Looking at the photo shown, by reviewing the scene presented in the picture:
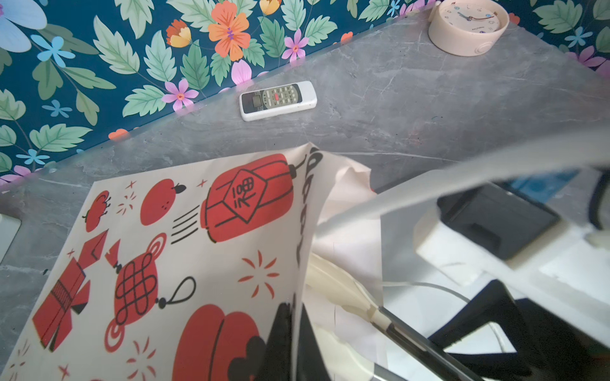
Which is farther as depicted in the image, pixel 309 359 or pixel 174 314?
pixel 174 314

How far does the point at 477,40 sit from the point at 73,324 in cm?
66.4

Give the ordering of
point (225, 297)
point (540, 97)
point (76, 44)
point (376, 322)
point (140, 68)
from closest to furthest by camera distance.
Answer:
1. point (225, 297)
2. point (376, 322)
3. point (76, 44)
4. point (140, 68)
5. point (540, 97)

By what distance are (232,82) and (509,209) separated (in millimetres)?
453

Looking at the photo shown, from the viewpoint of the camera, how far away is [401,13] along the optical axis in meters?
0.500

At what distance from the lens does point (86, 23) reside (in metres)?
0.273

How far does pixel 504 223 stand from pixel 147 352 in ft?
0.666

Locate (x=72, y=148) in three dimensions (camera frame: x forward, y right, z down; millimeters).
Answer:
(371, -385, -75)

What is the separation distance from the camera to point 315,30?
1.413ft

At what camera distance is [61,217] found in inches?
12.34

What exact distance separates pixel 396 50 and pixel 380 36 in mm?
52

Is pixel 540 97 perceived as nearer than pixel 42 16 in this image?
No

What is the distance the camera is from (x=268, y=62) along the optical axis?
0.432 m

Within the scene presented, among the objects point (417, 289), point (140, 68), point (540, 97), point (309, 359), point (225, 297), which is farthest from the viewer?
point (540, 97)

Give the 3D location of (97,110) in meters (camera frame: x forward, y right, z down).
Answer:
(0.350, -0.321, -0.127)

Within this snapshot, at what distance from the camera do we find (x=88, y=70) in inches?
12.12

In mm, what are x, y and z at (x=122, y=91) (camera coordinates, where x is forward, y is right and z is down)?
(347, -278, -157)

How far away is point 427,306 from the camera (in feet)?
0.801

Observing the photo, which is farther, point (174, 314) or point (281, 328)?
point (174, 314)

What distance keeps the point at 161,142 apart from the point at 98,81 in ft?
0.374

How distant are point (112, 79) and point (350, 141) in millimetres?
383

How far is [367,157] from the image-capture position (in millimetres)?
333

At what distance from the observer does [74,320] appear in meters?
0.179
